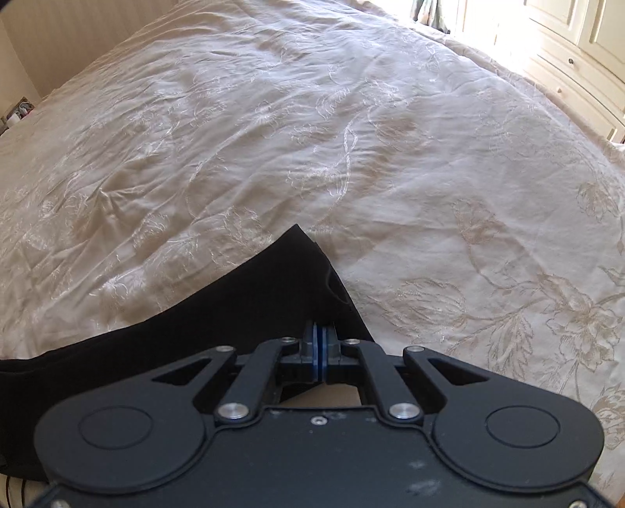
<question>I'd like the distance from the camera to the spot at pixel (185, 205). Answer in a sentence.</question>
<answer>It's about 27.5 cm away.</answer>
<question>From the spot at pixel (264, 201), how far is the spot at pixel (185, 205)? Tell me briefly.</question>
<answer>Around 9.0 cm.</answer>
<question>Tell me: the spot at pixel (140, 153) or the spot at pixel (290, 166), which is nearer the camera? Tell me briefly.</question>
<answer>Going with the spot at pixel (290, 166).</answer>
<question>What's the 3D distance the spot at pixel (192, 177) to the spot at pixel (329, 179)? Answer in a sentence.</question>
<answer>It's about 15.2 cm.</answer>
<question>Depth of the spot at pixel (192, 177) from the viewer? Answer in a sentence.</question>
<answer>It's roughly 28.9 cm from the lens.</answer>
